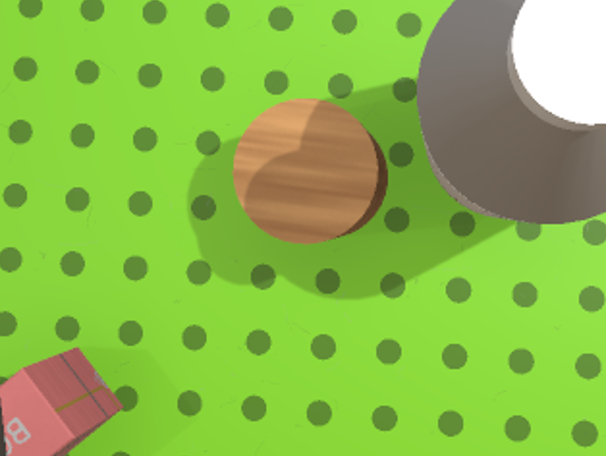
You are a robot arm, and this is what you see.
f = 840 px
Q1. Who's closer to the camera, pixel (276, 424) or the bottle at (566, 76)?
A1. the bottle at (566, 76)

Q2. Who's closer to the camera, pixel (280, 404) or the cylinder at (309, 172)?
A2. the cylinder at (309, 172)

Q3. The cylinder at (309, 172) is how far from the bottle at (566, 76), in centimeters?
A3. around 16.5 cm

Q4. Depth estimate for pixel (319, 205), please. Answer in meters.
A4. around 0.307 m

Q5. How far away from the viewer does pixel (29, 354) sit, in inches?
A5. around 15.4 in

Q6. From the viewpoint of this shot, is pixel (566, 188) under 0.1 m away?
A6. no

